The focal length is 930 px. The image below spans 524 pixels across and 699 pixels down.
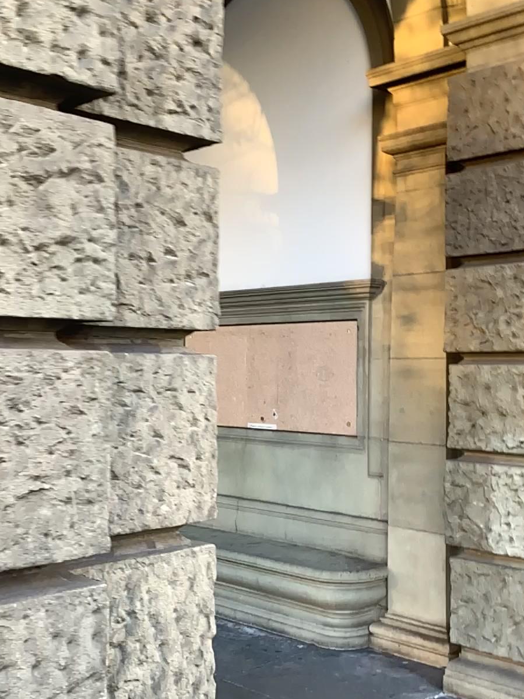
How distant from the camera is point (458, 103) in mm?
4892

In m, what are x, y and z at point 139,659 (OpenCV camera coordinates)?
(-0.30, 0.76, 2.30)

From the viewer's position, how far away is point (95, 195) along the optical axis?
6.69ft

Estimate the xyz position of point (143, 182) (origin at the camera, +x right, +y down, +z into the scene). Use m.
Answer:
(-0.30, -0.42, 2.32)

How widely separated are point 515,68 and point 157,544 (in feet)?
10.8

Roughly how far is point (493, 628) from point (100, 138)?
358 centimetres

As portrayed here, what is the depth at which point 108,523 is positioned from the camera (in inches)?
82.3

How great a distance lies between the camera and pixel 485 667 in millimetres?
4719

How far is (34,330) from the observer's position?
82.0 inches

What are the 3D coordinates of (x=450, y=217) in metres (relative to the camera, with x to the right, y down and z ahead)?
(1.01, -0.71, 4.99)

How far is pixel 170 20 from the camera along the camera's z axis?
7.87 feet

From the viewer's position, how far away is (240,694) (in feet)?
15.8

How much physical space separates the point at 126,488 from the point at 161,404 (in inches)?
10.4

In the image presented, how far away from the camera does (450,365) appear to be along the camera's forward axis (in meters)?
4.95

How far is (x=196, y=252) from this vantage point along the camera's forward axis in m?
2.46

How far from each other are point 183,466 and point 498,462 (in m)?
2.69
